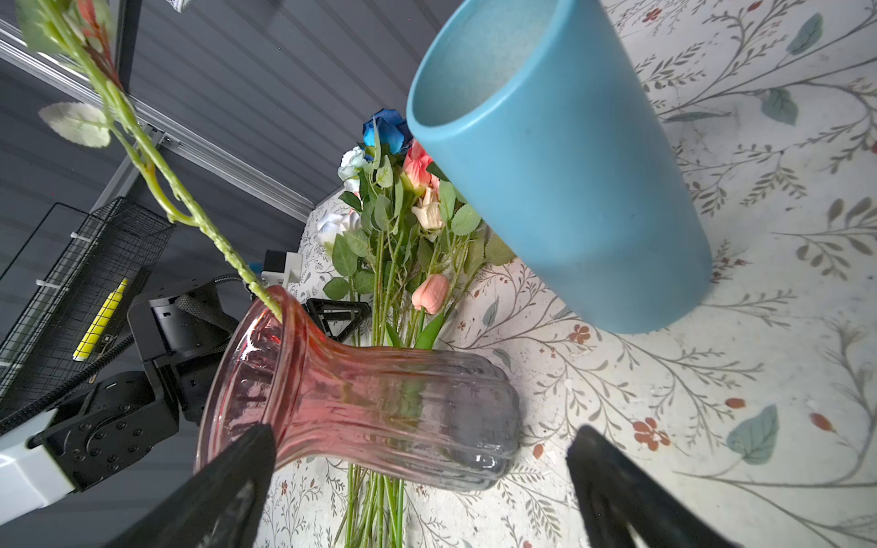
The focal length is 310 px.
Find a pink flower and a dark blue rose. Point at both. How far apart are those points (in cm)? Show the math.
Pink flower: at (427, 297), depth ≈ 33.8 cm
Dark blue rose: at (394, 132), depth ≈ 38.0 cm
Difference in the image plane ≈ 19.2 cm
Depth difference = 38.0 - 33.8 = 4.2 cm
Total distance = sqrt(difference in the image plane^2 + depth difference^2) = sqrt(19.2^2 + 4.2^2) = 19.7 cm
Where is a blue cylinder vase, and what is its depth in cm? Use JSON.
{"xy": [534, 122], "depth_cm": 9.8}
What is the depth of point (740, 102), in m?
0.24
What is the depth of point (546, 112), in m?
0.10
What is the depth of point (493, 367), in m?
0.27
